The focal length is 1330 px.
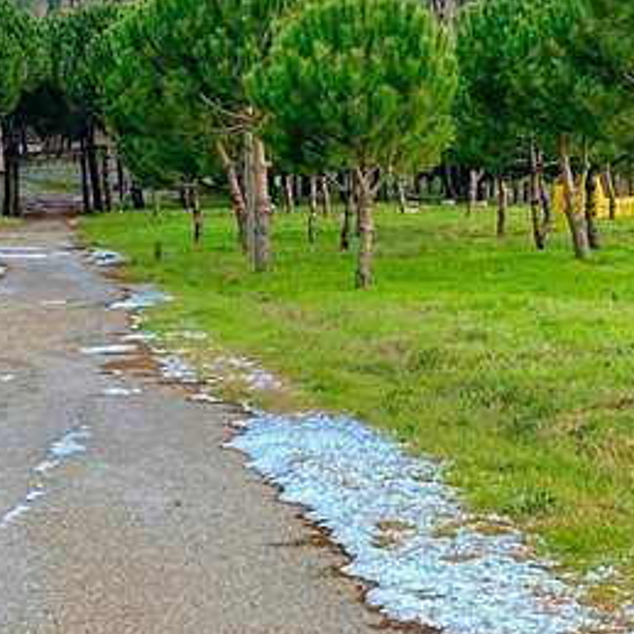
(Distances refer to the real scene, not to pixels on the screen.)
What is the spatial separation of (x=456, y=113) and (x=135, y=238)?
53.7 ft

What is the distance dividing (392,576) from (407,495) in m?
2.51

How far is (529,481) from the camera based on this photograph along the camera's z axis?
12.6 metres

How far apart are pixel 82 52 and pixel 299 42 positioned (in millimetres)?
44368

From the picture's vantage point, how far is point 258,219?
1484 inches

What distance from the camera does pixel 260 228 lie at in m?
37.8

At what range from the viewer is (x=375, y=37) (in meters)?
31.9

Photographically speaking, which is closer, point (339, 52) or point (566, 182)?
point (339, 52)

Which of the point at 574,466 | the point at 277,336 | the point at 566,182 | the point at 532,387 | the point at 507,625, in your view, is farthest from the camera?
the point at 566,182

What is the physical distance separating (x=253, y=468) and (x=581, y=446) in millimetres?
3365

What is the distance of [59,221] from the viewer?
259 ft

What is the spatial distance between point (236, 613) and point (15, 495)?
420cm

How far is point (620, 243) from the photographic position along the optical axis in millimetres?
47792

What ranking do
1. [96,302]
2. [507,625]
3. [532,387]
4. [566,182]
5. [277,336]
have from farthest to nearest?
[566,182] → [96,302] → [277,336] → [532,387] → [507,625]

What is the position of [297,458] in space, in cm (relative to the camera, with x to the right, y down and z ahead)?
(-21, 146, 1398)

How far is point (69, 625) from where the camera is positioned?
8.80m

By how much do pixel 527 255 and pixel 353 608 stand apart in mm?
34033

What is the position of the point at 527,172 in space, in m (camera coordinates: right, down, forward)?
(8.75, -6.03, 55.02)

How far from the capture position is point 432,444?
47.5 feet

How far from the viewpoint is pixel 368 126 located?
31722 mm

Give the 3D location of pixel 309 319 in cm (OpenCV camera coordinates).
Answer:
(-15, 3, 2610)

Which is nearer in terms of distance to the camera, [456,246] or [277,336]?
[277,336]

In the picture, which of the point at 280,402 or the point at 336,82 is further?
the point at 336,82
